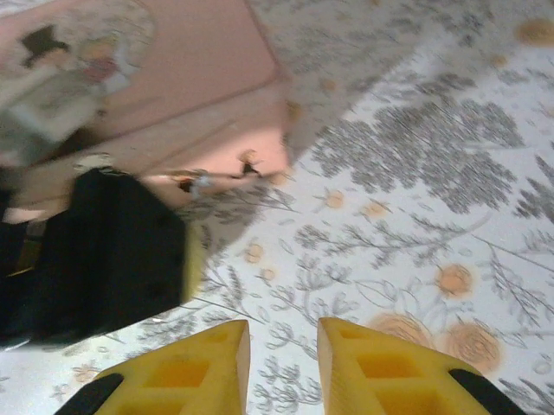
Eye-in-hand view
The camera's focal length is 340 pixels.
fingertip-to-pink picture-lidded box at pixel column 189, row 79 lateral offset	left: 54 mm
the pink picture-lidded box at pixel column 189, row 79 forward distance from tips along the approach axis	147 mm
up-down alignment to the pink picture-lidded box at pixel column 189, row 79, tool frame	up: 56 mm
